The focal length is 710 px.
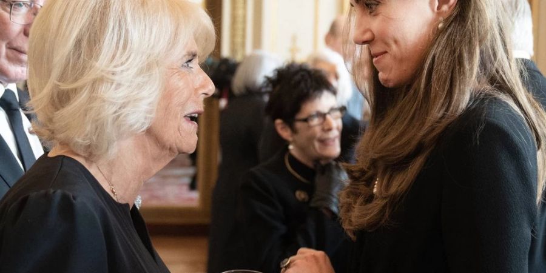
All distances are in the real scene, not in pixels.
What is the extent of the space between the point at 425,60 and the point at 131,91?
27.5 inches

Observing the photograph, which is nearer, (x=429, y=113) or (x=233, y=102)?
(x=429, y=113)

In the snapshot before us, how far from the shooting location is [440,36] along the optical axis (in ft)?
5.51

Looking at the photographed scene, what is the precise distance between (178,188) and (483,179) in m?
7.24

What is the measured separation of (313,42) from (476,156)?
20.1ft

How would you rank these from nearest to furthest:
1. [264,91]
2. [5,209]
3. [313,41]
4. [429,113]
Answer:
[5,209]
[429,113]
[264,91]
[313,41]

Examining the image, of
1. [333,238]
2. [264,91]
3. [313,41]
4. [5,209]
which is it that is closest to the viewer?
[5,209]

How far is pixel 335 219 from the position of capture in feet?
9.48

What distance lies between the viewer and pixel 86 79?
1.52 m

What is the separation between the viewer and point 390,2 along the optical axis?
5.65ft

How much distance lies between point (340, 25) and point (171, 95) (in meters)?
3.75

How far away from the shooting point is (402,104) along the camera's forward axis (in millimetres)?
1790

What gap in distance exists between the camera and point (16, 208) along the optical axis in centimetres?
136

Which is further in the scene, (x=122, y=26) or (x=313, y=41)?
(x=313, y=41)

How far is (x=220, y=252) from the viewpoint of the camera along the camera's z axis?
450cm

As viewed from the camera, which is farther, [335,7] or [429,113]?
[335,7]

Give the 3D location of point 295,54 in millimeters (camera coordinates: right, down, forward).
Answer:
(237, -872, 7566)

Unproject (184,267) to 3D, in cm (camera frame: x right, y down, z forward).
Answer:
(-82, 121, 654)

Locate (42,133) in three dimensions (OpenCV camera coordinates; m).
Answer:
(-0.52, -0.01, 1.59)

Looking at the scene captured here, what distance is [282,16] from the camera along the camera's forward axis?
759 cm

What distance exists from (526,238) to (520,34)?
122 centimetres

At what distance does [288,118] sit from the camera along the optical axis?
3207 mm

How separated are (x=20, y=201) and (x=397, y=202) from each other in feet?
2.82
